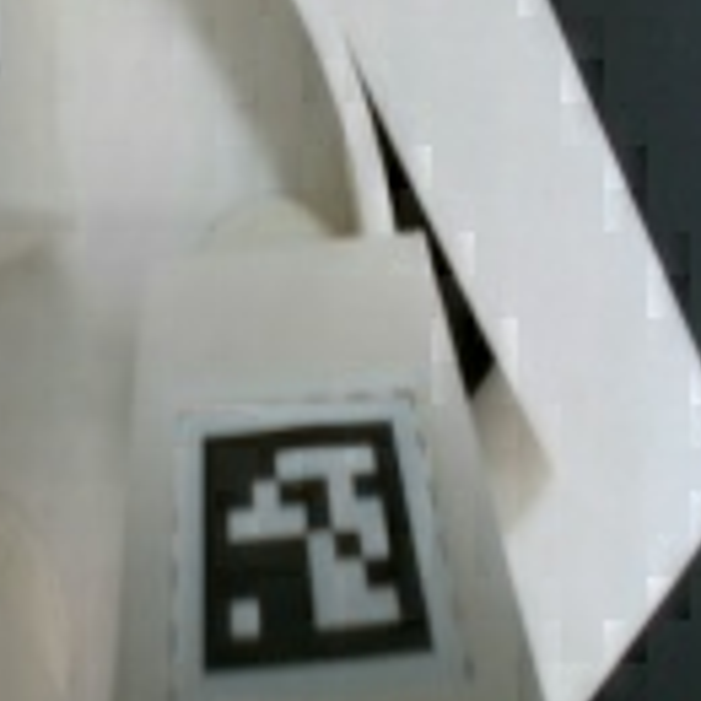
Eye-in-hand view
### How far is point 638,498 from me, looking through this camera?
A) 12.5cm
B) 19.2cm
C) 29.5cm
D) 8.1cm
A)

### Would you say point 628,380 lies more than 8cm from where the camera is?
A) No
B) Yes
B)

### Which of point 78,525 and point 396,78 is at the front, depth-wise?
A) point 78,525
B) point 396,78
B)

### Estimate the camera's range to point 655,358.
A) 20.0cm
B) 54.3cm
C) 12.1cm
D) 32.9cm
C)

